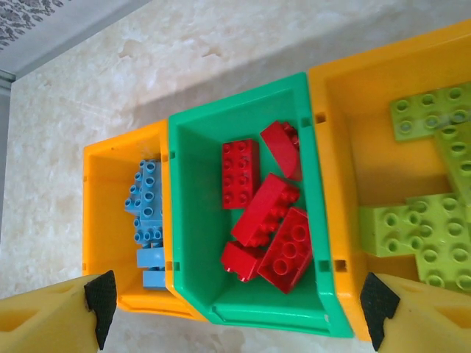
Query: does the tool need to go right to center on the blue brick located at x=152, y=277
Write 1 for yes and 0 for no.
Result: 0
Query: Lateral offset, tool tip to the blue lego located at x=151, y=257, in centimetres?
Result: Left 8.8 centimetres.
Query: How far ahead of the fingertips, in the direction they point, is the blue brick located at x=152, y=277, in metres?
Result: Around 0.154 metres.
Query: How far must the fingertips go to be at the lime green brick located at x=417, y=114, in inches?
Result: Around 7.6 inches.
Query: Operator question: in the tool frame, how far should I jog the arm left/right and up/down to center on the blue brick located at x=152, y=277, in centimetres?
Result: Left 8.5 centimetres; down 14.7 centimetres.
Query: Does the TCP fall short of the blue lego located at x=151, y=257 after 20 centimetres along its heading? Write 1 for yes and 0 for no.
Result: 0
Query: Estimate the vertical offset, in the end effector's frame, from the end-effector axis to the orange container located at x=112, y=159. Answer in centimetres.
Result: Down 4.6 centimetres.
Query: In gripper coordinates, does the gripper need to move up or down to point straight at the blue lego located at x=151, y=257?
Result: Down.
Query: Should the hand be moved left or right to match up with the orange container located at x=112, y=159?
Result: Left.
